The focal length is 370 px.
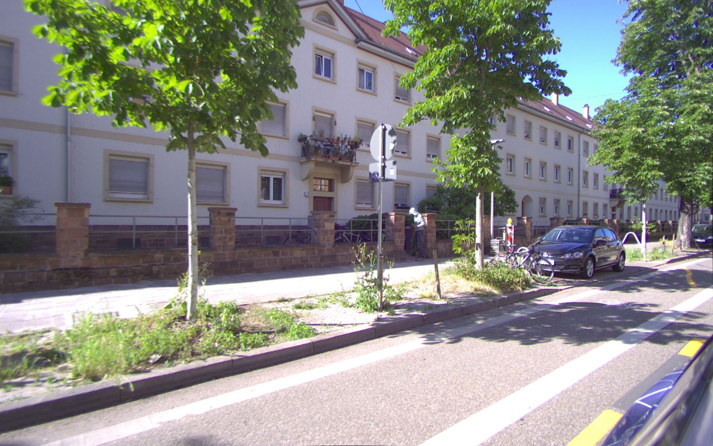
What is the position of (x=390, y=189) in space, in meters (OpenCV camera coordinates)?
(2.13, -1.54, 20.44)

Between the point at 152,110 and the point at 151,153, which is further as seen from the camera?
the point at 151,153

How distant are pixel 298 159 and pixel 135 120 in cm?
1224

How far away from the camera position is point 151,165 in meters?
13.3

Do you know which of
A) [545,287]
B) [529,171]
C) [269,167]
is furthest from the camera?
[529,171]

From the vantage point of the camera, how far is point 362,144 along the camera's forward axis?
19.5 meters

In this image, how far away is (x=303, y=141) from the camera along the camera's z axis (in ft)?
56.0

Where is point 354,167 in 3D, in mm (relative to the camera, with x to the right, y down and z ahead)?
(137, -2520, 18836)

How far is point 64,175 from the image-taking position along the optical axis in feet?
38.7

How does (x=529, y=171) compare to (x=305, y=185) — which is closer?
(x=305, y=185)

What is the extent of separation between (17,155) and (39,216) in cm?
547

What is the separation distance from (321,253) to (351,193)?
8.59 m

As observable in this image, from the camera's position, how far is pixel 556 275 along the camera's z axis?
925cm

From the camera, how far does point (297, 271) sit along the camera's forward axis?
9.71 meters

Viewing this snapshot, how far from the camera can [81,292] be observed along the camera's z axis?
6.71m

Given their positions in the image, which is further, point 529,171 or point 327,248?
point 529,171

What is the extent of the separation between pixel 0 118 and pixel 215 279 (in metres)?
8.79

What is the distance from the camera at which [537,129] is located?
30588 millimetres

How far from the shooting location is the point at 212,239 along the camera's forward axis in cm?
894

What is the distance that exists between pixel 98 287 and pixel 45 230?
142cm

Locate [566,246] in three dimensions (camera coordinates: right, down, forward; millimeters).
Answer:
(6032, 747, 10369)

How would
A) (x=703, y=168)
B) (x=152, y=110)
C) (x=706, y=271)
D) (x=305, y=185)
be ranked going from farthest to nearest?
(x=703, y=168) → (x=305, y=185) → (x=706, y=271) → (x=152, y=110)

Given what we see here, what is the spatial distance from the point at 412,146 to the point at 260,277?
14932mm
